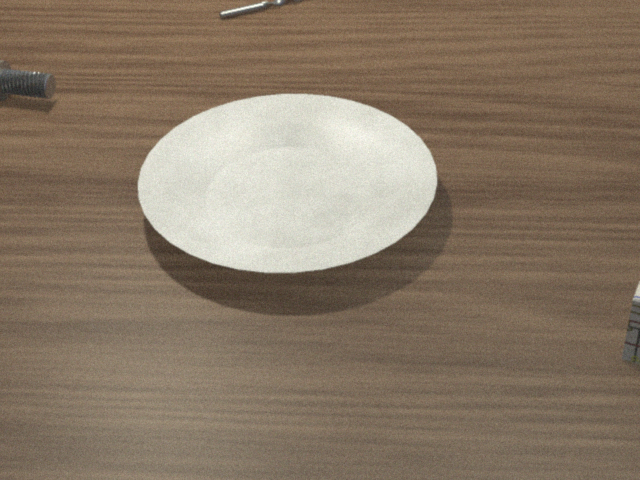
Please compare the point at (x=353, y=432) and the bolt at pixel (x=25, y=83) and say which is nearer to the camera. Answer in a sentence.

From the camera's viewpoint, the closer of the point at (x=353, y=432) and the bolt at pixel (x=25, y=83) is the point at (x=353, y=432).

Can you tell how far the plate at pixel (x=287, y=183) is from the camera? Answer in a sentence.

The distance between the lens and the plate at pixel (x=287, y=183) is 68.9 centimetres.

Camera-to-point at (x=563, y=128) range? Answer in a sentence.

The point at (x=563, y=128) lies at roughly 73.1 centimetres from the camera.

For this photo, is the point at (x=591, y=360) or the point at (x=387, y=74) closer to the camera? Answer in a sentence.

The point at (x=591, y=360) and the point at (x=387, y=74) differ in depth, and the closer of them is the point at (x=591, y=360).

